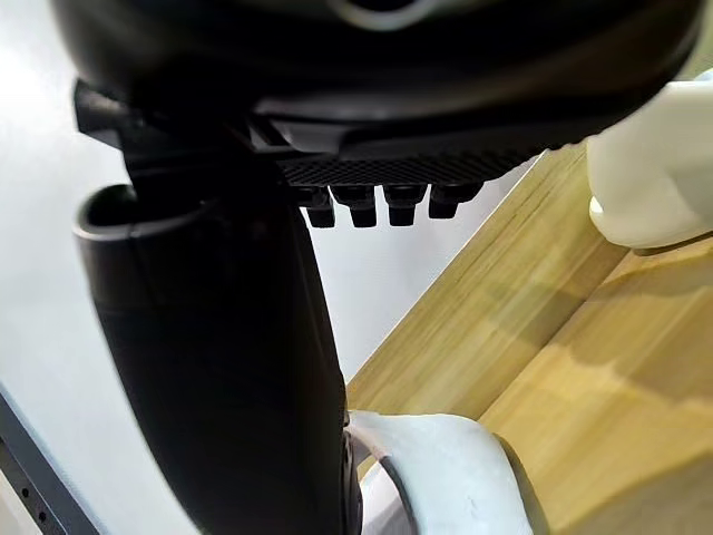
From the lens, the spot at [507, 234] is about 18 centimeters away.
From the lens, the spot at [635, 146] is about 11 centimeters away.
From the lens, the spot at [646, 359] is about 11 centimeters away.
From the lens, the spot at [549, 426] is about 12 centimeters away.
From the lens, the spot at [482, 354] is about 17 centimeters away.
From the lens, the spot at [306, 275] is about 6 centimeters away.
